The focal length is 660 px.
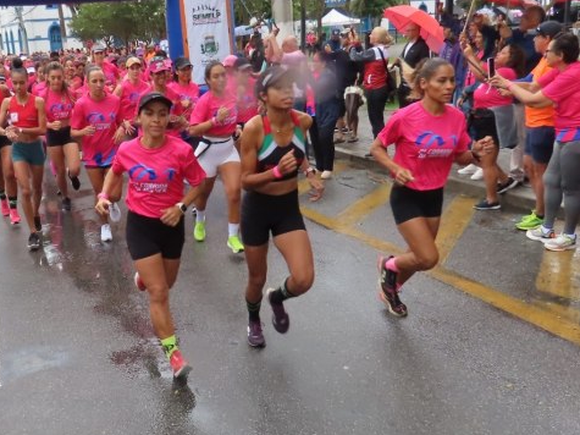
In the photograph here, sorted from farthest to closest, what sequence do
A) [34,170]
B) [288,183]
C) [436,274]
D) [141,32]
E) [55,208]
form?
[141,32] > [55,208] > [34,170] > [436,274] > [288,183]

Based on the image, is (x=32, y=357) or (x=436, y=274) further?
(x=436, y=274)

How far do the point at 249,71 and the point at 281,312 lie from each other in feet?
10.9

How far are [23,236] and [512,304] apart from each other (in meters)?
5.54

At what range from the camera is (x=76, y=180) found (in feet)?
28.3

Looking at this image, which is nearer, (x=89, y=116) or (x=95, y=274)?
(x=95, y=274)

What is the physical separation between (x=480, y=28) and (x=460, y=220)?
361 centimetres

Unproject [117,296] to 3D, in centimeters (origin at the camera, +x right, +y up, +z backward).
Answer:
(-150, -68, -573)

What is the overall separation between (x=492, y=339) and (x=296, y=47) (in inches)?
272

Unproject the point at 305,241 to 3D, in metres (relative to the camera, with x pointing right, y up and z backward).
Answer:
(0.10, -0.16, -4.30)

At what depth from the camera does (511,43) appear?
7.87 meters

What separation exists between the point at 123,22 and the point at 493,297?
136ft

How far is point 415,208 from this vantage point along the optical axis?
4612 mm

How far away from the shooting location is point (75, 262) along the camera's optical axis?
6727mm

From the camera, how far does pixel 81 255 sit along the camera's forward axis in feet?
22.7

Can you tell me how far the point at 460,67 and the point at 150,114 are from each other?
712 centimetres

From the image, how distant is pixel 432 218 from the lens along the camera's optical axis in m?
4.68

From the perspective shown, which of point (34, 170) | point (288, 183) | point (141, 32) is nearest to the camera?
point (288, 183)

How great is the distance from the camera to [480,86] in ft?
25.9

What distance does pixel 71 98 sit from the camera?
8.39 m

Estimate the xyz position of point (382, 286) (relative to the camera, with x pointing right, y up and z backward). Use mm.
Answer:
(706, -525, -5031)

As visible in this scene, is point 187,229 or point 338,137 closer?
point 187,229

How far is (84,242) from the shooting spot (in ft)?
24.3
